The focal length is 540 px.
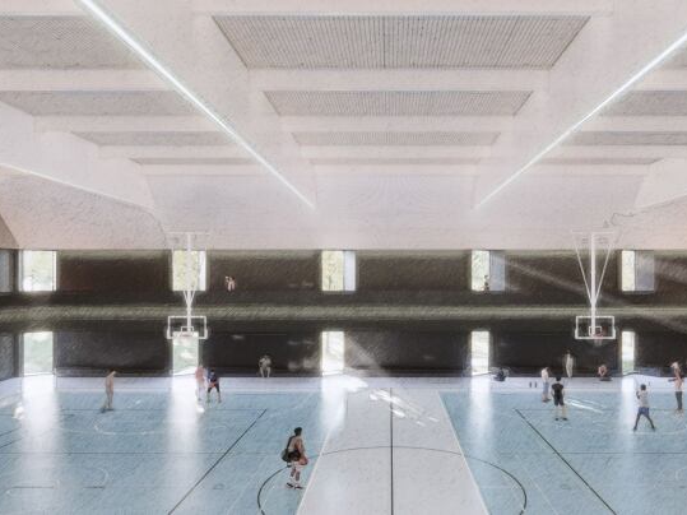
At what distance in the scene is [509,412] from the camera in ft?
54.1

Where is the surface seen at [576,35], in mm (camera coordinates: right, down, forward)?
(3252, -3100, 7338)

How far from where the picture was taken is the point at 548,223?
2040cm

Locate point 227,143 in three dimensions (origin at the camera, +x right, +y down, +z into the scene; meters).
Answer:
(-3.06, -3.04, 14.79)

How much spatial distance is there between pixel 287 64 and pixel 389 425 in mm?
10332

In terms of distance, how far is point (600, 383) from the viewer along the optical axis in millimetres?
21251

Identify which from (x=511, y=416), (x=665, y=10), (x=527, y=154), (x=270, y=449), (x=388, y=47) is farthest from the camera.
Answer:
(x=511, y=416)

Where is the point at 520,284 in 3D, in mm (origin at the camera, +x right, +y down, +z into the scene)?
(7591, 1173, 22717)

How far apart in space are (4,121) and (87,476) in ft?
24.4

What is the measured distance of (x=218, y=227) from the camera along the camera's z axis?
71.1 ft

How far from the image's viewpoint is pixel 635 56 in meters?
5.35

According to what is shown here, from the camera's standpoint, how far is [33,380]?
2363 centimetres

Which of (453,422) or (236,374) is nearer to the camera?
(453,422)

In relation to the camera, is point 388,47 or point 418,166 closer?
point 388,47

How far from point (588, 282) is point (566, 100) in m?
16.6

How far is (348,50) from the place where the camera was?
8160 mm

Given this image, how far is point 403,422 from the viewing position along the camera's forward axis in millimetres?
15450

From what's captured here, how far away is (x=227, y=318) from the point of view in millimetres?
22554

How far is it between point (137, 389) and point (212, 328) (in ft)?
11.6

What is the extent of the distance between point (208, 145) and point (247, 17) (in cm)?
848

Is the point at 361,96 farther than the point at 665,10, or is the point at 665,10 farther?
the point at 361,96

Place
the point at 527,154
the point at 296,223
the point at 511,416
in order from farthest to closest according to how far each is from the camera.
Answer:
the point at 296,223 > the point at 511,416 > the point at 527,154

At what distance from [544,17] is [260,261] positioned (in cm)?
1806
